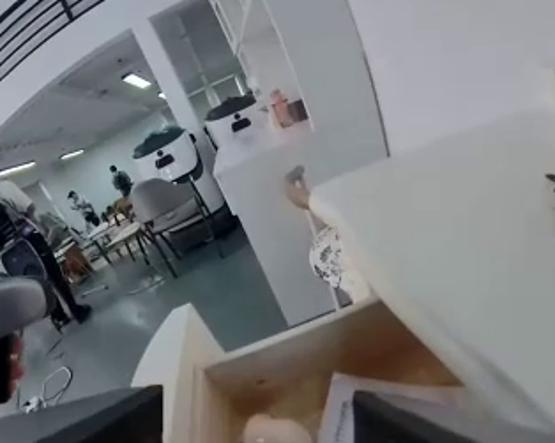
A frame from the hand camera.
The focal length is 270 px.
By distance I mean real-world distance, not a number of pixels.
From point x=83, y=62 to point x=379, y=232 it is 3.68 m.
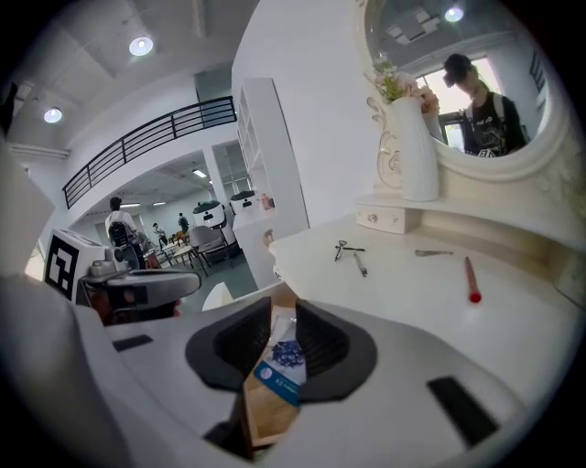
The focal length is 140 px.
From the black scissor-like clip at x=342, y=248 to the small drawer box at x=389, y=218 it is 0.16 m.
